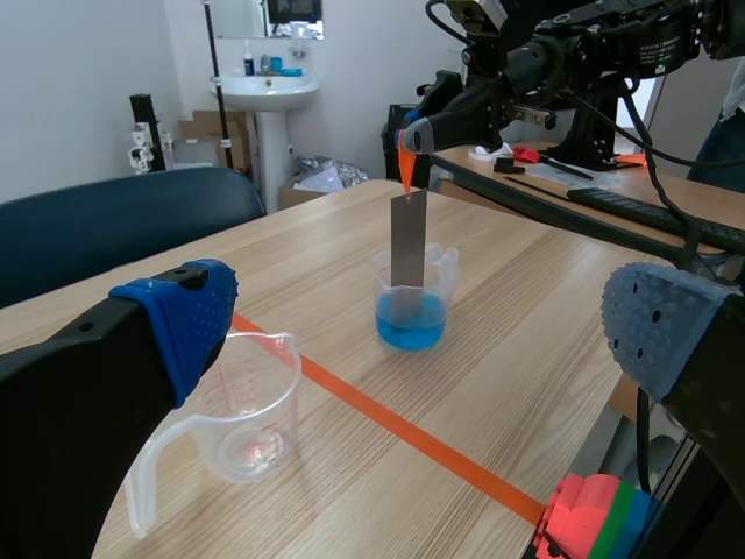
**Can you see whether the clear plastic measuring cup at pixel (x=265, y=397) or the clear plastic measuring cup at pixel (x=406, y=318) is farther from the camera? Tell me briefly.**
The clear plastic measuring cup at pixel (x=406, y=318) is further away.

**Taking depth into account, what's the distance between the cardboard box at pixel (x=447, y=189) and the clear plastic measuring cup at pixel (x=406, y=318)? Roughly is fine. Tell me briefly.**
Around 26 in.

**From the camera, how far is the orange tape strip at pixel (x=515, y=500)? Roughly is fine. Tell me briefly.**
I'd estimate 13 in.

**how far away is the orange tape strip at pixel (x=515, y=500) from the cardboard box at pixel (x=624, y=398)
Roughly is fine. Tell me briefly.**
Just about 7 in.

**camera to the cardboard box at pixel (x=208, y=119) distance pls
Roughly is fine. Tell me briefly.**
96 in from the camera.

